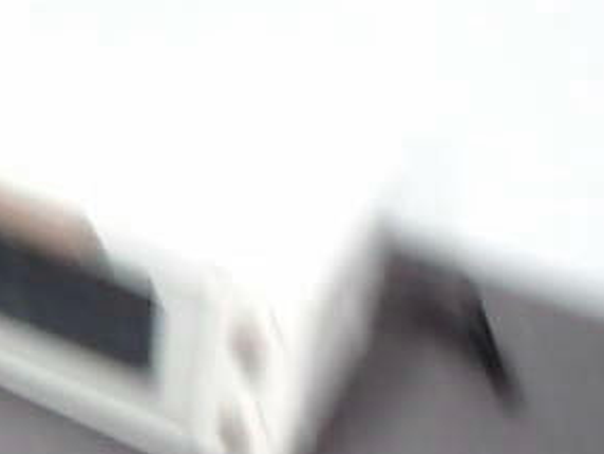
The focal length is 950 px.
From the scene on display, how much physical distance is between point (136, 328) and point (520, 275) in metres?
0.471

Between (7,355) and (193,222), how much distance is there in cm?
21.1

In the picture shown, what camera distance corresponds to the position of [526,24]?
0.825 m

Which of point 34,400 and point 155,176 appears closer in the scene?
point 155,176

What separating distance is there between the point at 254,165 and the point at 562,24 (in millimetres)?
321

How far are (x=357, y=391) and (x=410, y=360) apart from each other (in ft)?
0.226

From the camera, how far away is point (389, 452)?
0.732 metres

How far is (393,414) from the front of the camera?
76.6 centimetres

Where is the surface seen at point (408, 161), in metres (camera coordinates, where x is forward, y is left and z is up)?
(0.936, -0.101, 0.062)

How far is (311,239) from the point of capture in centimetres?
58.6

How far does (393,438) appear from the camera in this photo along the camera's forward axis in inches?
29.36

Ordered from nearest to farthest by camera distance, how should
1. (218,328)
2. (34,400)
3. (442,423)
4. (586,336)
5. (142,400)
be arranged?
(218,328) < (142,400) < (34,400) < (442,423) < (586,336)

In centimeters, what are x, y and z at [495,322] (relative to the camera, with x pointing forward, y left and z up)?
(89.3, -17.7, -8.8)

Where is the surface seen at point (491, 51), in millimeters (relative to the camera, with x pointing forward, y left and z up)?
(847, -159, 148)

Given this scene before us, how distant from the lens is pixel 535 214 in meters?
0.930

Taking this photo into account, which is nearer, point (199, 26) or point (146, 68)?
point (146, 68)

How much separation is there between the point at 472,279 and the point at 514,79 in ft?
0.649

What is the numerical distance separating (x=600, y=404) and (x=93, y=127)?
48.7cm

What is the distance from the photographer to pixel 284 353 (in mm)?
587

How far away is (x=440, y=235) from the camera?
97.6 cm

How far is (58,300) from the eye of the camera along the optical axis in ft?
2.092

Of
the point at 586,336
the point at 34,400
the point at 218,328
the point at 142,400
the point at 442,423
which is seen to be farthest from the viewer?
the point at 586,336
